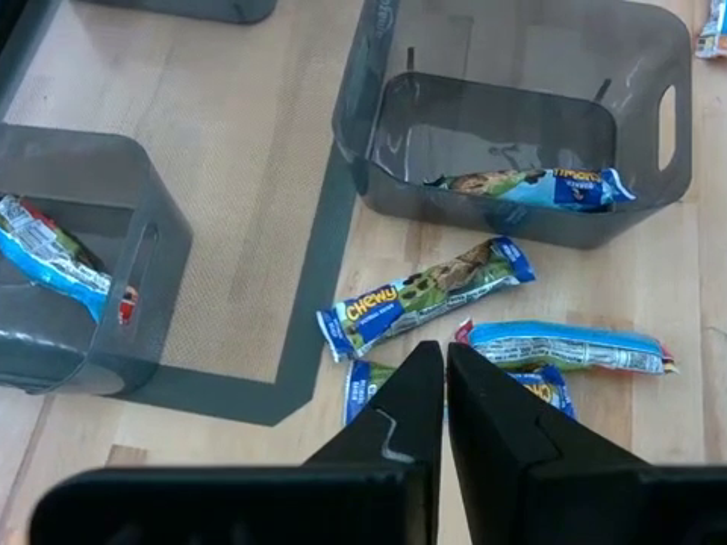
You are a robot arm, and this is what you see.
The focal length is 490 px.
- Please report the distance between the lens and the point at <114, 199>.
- 33.8 centimetres.
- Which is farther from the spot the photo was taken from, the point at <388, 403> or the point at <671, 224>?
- The point at <671, 224>.
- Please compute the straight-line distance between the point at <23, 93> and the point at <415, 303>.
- 33.9 centimetres.
